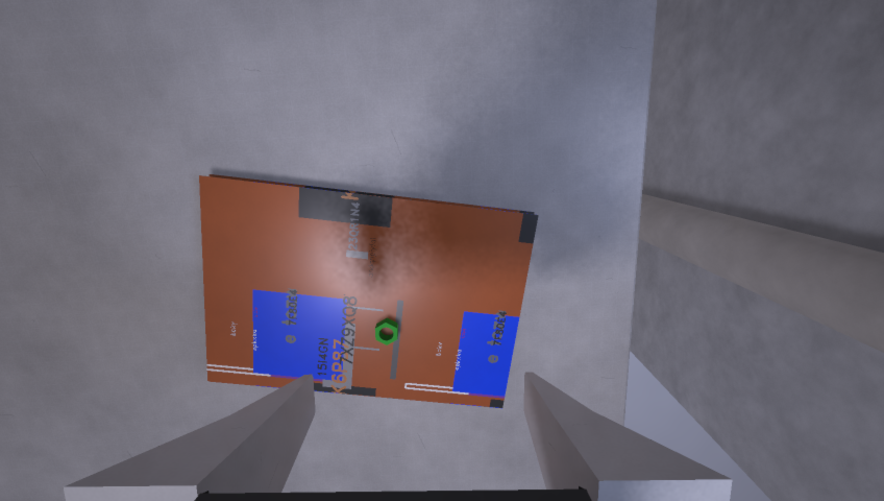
Is the gripper going to be short of the nut even after moving 4 centimetres in the direction it points? Answer: yes
Does the hand's line of travel pass the nut at a distance of 1 centimetre or less? Answer: no
Along the approach axis only, how far from the fingertips to the book? Roughly is fine. Answer: about 7 centimetres
vertical offset, wrist-cam image, gripper line to the book
Roughly is fine. Answer: up by 3 centimetres
Please tell me how far I should go up or down in the tool frame to center on the point at 250,108. Roughly is fine. Answer: up by 12 centimetres
How far forward is the point at 337,468, measured from the fingertips along where the gripper points? Roughly is fine. Answer: about 10 centimetres
lateral/vertical alignment correction for the point at 174,34
Roughly is fine. Answer: left by 13 centimetres, up by 16 centimetres
The book is to the right of the end effector, true? Answer: no
